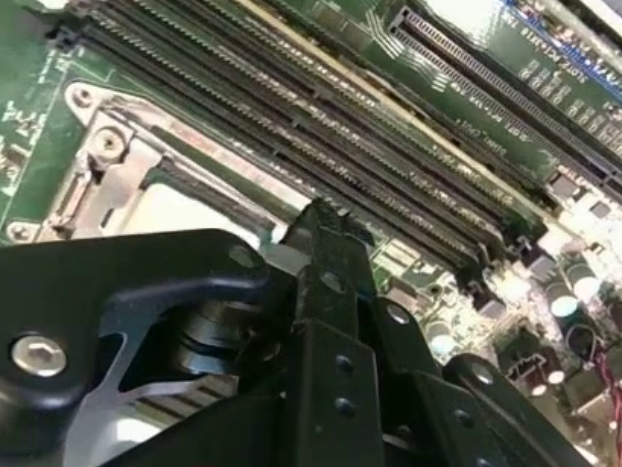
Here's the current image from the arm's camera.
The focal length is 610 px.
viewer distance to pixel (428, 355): 12 cm
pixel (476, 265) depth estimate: 19 cm
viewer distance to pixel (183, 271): 10 cm
